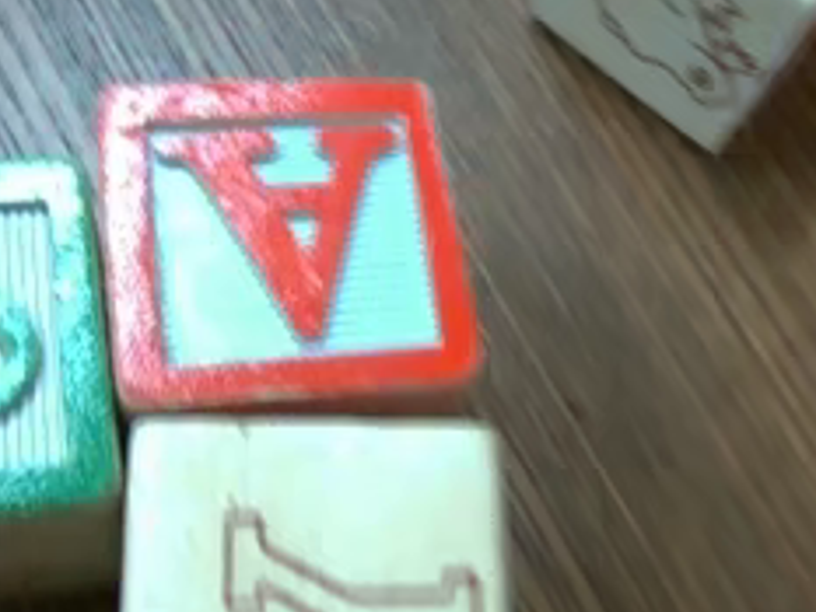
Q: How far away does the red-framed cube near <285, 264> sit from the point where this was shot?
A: Looks like 96 mm.
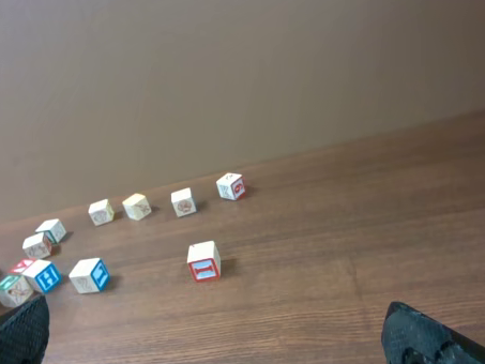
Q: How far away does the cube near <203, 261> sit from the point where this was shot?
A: Looks like 376 mm.
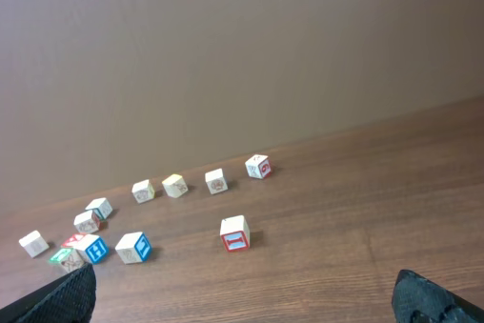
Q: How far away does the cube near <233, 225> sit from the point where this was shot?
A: Looks like 383 mm.
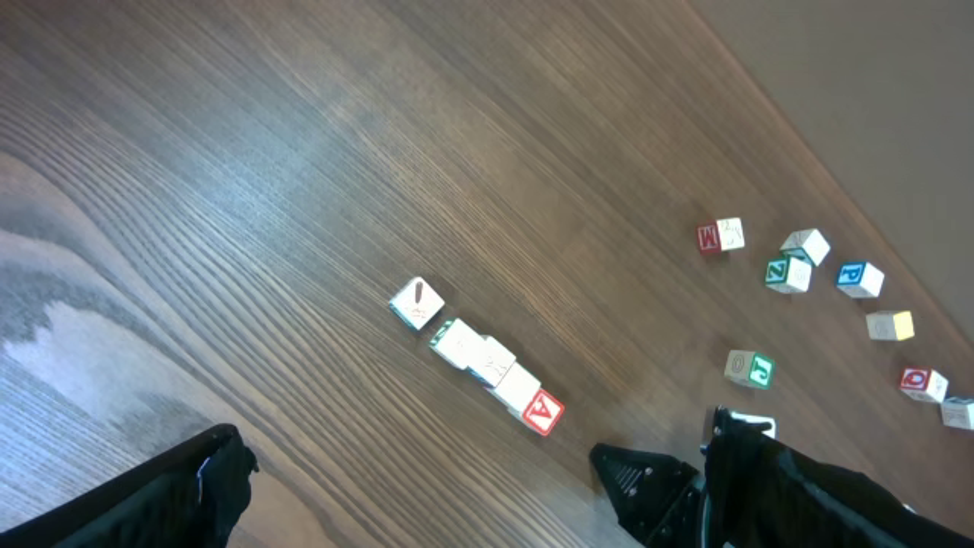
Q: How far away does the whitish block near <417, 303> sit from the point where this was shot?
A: Looks like 382 mm.
